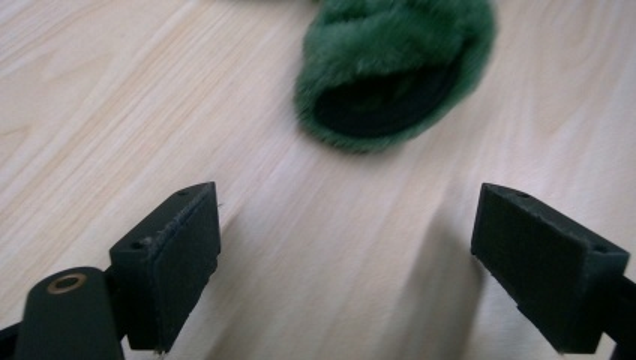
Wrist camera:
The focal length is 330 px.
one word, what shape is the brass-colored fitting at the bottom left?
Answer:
Round
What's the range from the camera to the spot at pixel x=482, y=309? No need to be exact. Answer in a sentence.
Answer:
Relative to the camera, the spot at pixel x=482, y=309 sits at a depth of 10 centimeters.
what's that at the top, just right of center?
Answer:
It's a fuzzy green fabric item with a dark opening.
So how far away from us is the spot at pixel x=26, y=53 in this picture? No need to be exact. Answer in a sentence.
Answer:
The picture puts the spot at pixel x=26, y=53 at a depth of 14 centimeters.
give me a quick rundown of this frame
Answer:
A fuzzy green item with a dark opening sits on a light wood-grain surface, with two black gripper fingers in the foreground.
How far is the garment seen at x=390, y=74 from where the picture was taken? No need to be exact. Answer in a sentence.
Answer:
The distance between the camera and the garment seen at x=390, y=74 comes out to 11 centimeters.
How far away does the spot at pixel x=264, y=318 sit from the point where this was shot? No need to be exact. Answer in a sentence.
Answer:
In camera coordinates, the spot at pixel x=264, y=318 has a depth of 10 centimeters.
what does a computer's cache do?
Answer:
It keeps frequently used data close at hand so it can be accessed faster.
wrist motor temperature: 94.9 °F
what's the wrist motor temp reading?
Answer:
94.9 °F
